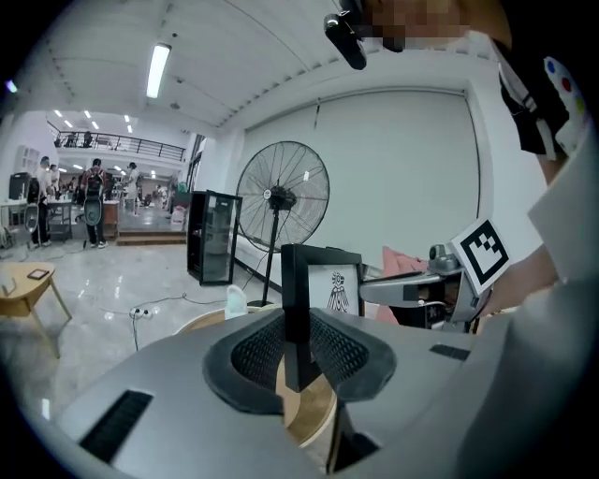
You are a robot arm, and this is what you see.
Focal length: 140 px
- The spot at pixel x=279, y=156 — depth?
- Close to 2.9 feet.
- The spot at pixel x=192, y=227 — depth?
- Close to 4.8 feet.
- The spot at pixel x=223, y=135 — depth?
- Close to 8.6 feet.
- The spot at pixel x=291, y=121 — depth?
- Close to 5.7 feet.
